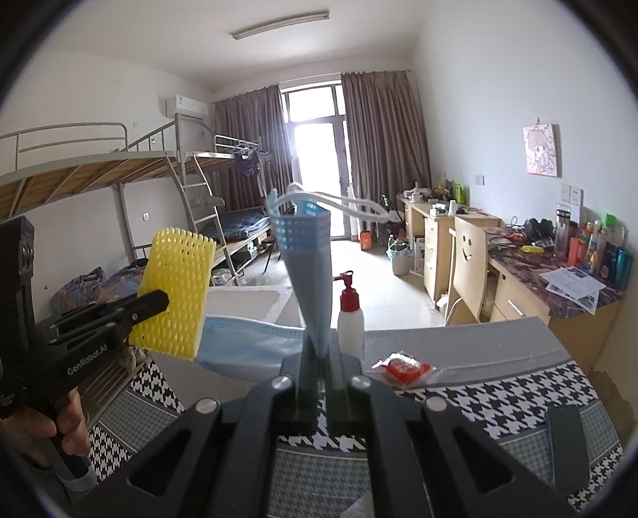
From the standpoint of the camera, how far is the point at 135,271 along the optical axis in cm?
125.7

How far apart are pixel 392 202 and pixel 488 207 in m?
1.89

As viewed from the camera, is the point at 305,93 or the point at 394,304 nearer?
the point at 394,304

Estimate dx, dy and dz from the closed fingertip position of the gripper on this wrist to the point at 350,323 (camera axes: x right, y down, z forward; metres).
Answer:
(0.040, 0.034, 0.192)

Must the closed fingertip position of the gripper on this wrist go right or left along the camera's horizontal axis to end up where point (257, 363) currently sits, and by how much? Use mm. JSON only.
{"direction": "left", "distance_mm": 36}

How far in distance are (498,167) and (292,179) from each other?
294.2cm

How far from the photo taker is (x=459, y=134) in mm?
1920

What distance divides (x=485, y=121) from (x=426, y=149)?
6.191 ft

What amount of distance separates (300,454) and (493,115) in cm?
217.9

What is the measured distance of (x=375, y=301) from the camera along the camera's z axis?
2.14 metres

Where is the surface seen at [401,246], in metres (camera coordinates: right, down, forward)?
(0.882, -0.272, 2.515)

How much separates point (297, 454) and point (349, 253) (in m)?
3.20

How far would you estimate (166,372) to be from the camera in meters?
0.27

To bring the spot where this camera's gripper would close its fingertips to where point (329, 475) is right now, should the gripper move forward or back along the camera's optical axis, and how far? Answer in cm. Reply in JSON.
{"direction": "forward", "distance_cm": 9.8}

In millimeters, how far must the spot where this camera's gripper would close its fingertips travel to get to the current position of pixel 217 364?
70

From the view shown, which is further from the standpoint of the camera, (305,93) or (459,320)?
(305,93)

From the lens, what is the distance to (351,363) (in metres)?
0.09

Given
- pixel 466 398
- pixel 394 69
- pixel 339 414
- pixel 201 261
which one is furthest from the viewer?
pixel 394 69

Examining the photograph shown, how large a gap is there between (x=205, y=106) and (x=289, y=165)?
70.99 inches

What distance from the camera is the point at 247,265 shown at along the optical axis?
10.921ft

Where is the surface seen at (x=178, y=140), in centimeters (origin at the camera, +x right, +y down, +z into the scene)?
(-118.3, -110.5, 158.6)

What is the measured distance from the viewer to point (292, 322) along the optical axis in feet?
1.16

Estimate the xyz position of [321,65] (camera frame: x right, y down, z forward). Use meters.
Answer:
(0.026, -3.243, 2.841)

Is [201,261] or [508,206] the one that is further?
[508,206]

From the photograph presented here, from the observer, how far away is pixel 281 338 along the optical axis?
133mm

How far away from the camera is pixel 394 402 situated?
65 mm

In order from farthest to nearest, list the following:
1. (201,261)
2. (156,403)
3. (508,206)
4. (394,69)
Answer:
(394,69), (508,206), (156,403), (201,261)
